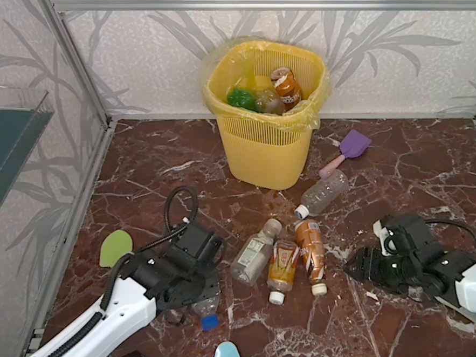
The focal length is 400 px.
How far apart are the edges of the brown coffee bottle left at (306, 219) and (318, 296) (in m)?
0.169
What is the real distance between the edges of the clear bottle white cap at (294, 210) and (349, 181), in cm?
16.7
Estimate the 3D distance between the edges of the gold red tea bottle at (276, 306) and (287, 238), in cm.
14.5
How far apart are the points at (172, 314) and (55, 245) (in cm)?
39.1
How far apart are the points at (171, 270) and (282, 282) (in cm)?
35.6
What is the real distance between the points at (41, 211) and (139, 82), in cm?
44.1
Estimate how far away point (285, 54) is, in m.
0.999
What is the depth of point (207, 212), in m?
1.029
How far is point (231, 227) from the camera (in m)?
0.996
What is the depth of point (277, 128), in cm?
85.7
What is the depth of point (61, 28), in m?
1.001
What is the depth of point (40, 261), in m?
0.953
